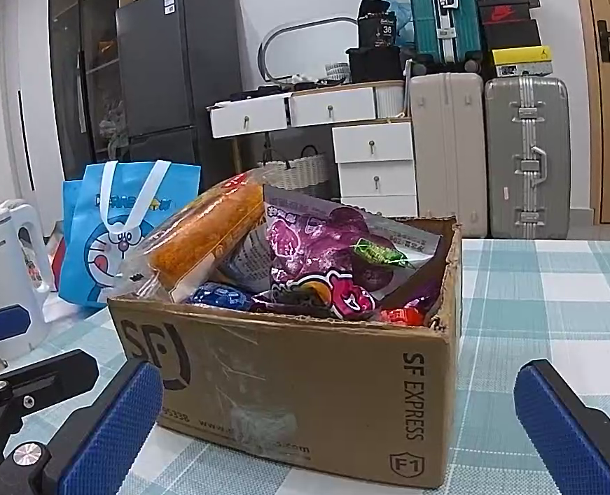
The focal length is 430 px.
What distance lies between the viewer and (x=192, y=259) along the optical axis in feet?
0.861

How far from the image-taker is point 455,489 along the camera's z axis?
20.9 centimetres

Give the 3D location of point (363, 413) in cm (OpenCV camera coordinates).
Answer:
(2.9, 8.5, 20.7)

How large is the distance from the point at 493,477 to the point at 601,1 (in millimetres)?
2476

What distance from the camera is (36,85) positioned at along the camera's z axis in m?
2.929

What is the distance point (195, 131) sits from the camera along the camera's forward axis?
7.505ft

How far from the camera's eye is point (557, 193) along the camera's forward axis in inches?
63.27

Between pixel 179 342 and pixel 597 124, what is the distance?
237.4 cm

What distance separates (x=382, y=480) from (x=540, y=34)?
234.7cm

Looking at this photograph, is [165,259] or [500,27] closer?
[165,259]

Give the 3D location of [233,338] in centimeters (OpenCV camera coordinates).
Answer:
(-3.8, 4.9, 22.4)

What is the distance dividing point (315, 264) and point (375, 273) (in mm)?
30

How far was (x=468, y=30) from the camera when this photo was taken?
5.364 ft

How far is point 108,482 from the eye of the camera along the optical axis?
7.5cm

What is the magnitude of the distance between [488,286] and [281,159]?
2119 mm

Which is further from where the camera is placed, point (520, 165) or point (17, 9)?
point (17, 9)

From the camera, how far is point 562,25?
174.3cm

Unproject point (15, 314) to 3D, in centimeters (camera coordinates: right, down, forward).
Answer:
(-17.6, 4.0, 21.6)

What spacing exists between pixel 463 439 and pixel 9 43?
4.405 metres

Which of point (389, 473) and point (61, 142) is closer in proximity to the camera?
point (389, 473)

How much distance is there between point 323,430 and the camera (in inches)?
8.79

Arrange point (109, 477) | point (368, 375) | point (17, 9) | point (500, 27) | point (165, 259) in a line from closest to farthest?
point (109, 477)
point (368, 375)
point (165, 259)
point (500, 27)
point (17, 9)

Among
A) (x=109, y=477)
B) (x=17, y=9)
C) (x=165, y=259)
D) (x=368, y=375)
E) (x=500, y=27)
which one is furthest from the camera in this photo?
(x=17, y=9)
